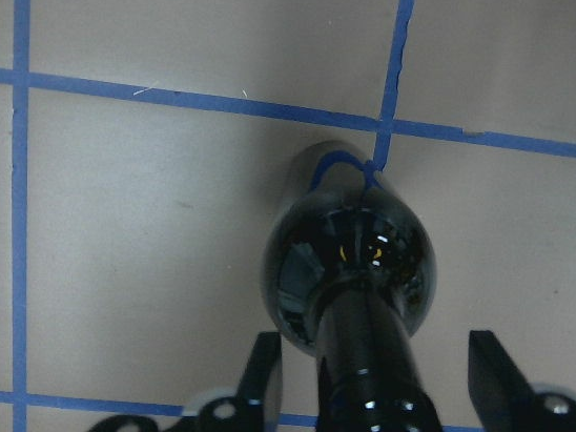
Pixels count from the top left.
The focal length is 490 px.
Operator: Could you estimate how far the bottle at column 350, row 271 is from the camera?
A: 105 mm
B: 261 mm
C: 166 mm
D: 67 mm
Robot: C
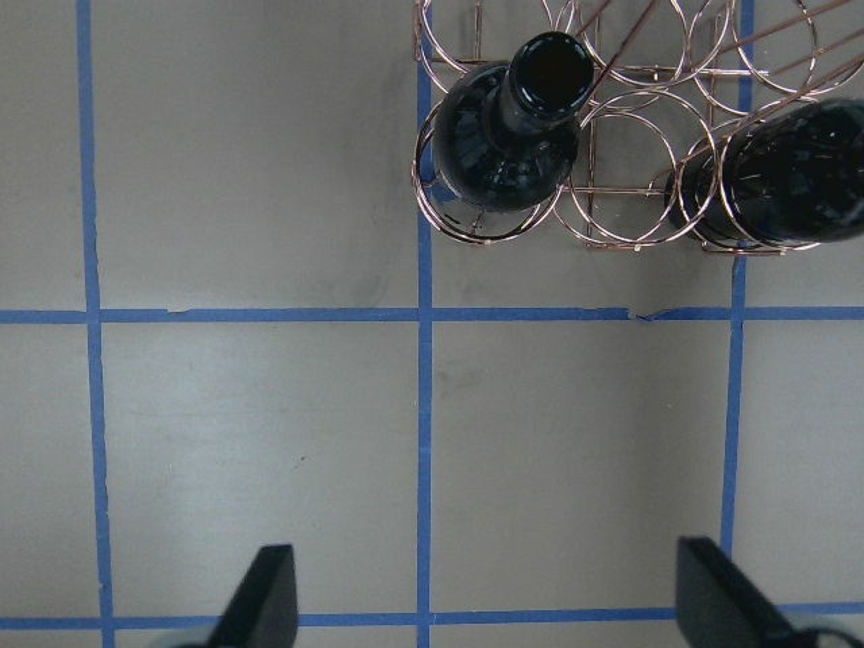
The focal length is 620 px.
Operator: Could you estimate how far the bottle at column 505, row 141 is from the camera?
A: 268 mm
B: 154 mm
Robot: A
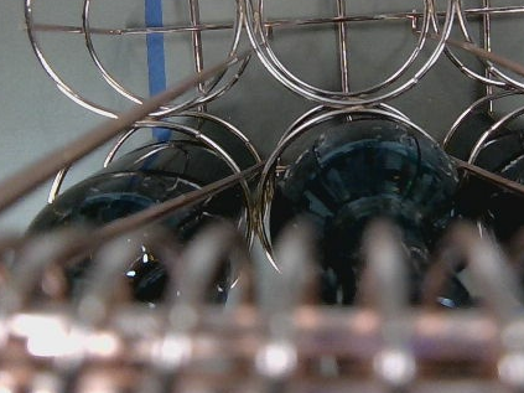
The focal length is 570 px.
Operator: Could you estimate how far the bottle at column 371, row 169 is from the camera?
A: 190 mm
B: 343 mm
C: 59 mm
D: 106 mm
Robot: A
